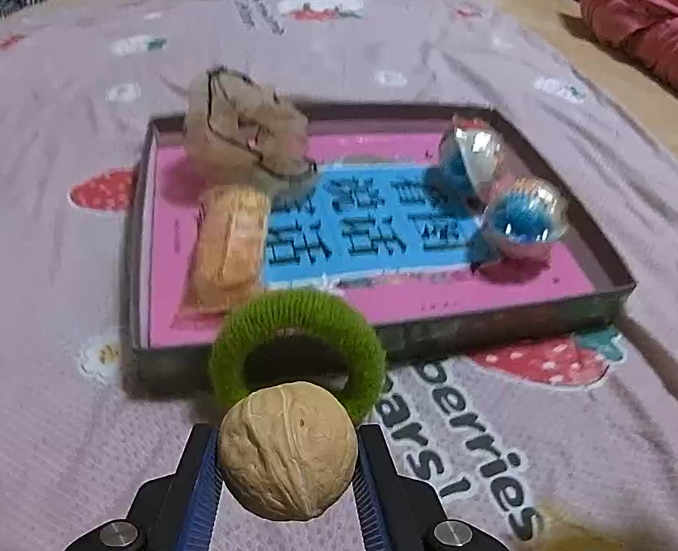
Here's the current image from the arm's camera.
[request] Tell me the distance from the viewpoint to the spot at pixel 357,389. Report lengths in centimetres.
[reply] Roughly 22.5 cm
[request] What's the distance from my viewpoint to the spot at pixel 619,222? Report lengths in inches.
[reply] Roughly 14.7 in
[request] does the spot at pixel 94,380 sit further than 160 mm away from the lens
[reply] Yep
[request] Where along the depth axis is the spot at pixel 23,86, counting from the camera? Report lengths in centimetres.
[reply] Roughly 44.8 cm
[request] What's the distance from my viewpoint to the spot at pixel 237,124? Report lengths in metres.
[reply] Roughly 0.331 m
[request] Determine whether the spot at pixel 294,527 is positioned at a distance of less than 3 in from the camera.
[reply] Nope
